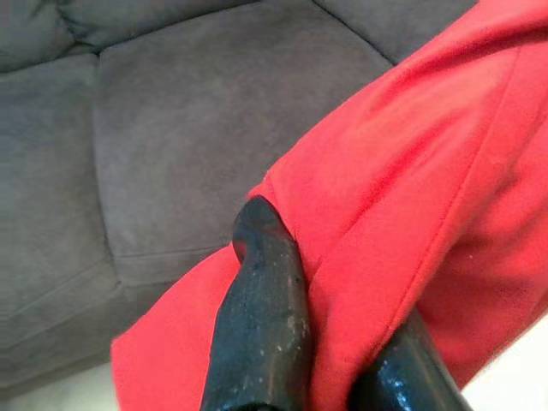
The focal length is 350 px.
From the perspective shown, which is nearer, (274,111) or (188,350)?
(188,350)

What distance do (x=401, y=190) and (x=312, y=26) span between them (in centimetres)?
59.6

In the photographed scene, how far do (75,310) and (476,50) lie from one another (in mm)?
478

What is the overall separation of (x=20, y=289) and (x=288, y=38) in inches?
20.00

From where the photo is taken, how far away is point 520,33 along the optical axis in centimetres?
7.6

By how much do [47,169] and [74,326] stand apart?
20.7cm

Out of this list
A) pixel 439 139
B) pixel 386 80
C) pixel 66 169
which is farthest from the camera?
pixel 66 169

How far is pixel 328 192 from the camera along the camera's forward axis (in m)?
0.075

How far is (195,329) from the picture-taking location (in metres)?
0.102

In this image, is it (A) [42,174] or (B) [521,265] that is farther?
(A) [42,174]

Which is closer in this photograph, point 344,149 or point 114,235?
point 344,149

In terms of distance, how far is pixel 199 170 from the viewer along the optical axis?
43.4cm

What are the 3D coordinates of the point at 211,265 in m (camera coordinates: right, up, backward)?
(-0.022, -0.020, -0.115)

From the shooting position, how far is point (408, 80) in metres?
0.088

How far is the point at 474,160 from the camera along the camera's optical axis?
0.062 metres

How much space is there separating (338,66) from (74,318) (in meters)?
0.489

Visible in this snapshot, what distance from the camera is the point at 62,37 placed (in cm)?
65.7

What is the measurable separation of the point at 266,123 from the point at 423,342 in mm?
419

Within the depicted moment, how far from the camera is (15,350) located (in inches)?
17.01

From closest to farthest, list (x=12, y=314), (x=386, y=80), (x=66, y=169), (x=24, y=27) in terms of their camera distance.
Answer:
(x=386, y=80)
(x=12, y=314)
(x=66, y=169)
(x=24, y=27)

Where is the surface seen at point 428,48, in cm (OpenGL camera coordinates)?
(3.9, 4.0, -8.8)

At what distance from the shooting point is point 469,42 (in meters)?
0.081

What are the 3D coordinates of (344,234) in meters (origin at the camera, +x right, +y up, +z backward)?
(0.013, -0.006, -0.067)
